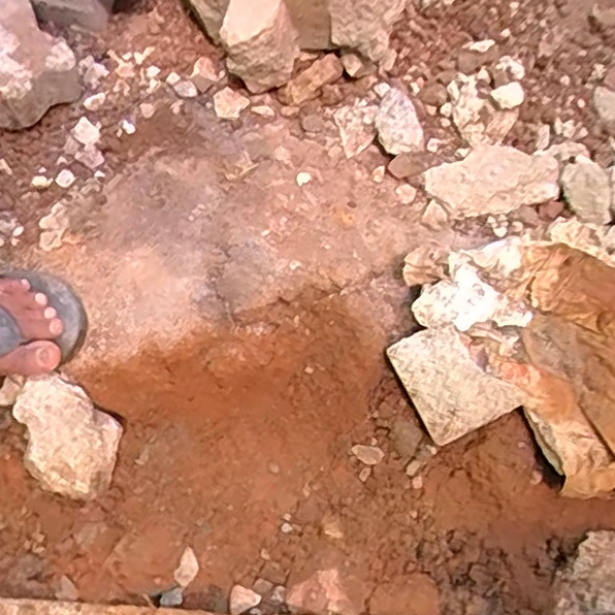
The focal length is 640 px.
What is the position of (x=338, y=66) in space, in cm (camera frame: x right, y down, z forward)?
(3.8, -28.9, 77.3)

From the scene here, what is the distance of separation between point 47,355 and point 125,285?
101 millimetres

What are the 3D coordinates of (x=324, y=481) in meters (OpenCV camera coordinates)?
(0.018, 0.180, 0.666)

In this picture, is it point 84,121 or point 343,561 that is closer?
point 343,561

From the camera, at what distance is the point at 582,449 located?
24.32 inches

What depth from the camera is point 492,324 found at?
662 millimetres

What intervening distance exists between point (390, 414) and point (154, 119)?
0.44 meters

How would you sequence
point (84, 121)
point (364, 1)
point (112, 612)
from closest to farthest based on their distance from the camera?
point (112, 612) < point (364, 1) < point (84, 121)

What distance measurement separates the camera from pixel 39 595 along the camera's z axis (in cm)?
60.5

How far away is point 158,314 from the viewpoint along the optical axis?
2.042 feet

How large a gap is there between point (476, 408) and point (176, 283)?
1.021 ft

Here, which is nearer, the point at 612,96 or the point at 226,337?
the point at 226,337

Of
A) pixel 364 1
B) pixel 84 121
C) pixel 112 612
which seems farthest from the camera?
pixel 84 121

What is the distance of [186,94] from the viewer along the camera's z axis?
0.78m

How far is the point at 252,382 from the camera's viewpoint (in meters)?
0.65

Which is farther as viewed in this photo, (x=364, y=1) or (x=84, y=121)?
(x=84, y=121)

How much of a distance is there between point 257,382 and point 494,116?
1.319 feet

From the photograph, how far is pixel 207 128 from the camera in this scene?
0.75 m

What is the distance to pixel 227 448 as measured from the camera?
2.220ft

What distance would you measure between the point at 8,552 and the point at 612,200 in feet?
2.35

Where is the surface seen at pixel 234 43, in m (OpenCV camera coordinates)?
(-0.078, -0.284, 0.694)

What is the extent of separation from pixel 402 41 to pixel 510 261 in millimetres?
324

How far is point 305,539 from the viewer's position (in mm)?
638
